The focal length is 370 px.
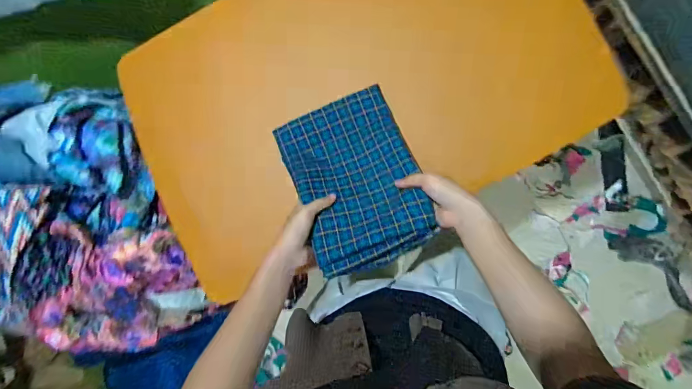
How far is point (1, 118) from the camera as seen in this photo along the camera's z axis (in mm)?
657

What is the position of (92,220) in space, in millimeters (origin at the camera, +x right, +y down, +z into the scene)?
(-479, 48, 720)

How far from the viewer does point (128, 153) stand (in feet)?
2.377

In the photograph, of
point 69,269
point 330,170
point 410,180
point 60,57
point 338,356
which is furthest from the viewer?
point 60,57

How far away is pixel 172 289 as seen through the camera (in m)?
0.775

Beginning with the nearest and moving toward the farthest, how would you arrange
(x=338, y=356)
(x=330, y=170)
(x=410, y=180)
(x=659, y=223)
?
1. (x=338, y=356)
2. (x=410, y=180)
3. (x=330, y=170)
4. (x=659, y=223)

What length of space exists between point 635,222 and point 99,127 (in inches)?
56.67

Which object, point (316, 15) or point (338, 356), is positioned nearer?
point (338, 356)

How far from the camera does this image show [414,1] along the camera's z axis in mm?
856

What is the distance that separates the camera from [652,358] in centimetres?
112.4

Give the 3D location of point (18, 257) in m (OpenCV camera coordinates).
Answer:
(-0.527, 0.101, 0.617)

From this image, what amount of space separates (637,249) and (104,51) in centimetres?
158.8

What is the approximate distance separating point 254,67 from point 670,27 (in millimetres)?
796

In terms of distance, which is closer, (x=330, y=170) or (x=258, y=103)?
(x=330, y=170)

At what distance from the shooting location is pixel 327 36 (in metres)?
0.870

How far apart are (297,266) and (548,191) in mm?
1009

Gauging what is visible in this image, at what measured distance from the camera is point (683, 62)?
61.8 centimetres

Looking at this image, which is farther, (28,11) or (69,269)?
(28,11)

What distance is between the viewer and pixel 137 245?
666mm

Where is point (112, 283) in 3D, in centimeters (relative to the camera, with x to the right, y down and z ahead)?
(-40.4, 15.4, 66.1)

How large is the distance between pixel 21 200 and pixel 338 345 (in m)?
0.602

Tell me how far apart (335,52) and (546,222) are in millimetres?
869

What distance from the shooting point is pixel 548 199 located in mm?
1190
